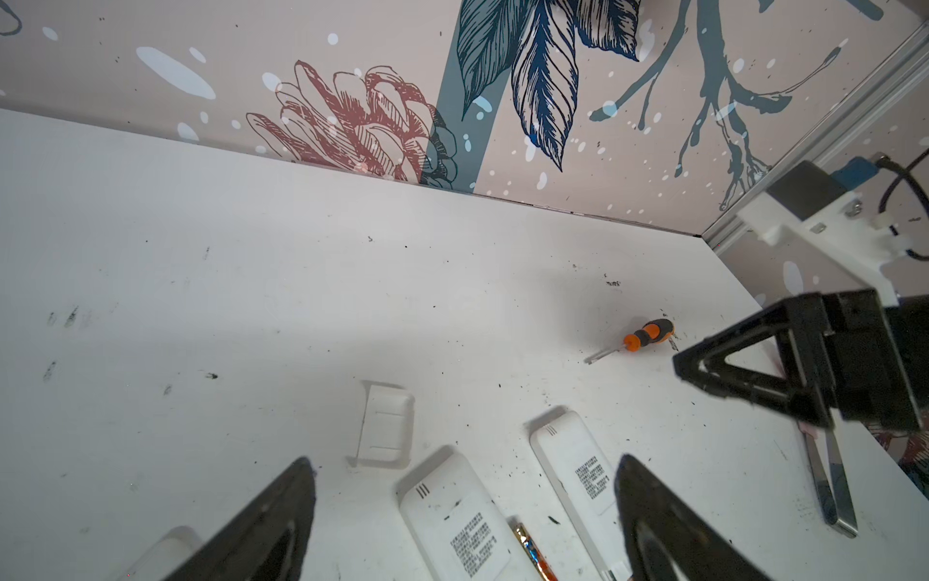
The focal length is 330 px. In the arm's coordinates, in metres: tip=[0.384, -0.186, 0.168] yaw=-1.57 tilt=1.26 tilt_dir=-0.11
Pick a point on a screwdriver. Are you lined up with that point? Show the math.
Screwdriver: pixel (656, 331)
Spot straight below the gripper: (374, 554)
Offset right in the picture ≈ 0.296 m
Offset up in the picture ≈ 0.205 m
Picture right, in the arm's axes = (cos(yaw), sin(yaw)) = (cos(-1.57), sin(-1.57)) = (0.001, -1.000)
Picture up, in the arm's axes = (-sin(yaw), cos(yaw)) = (1.000, 0.001)
Move = offset right * picture right + offset up * picture up = 0.296 * (0.001, -1.000) + 0.205 * (1.000, 0.001) = (0.205, -0.296) m
Goal = tip + move = (0.384, -0.186) + (0.205, -0.296) = (0.589, -0.482) m
Length of the move = sqrt(0.205^2 + (-0.296)^2) = 0.360 m
Lined up (within 0.02 m)? 0.360 >= 0.02, so no
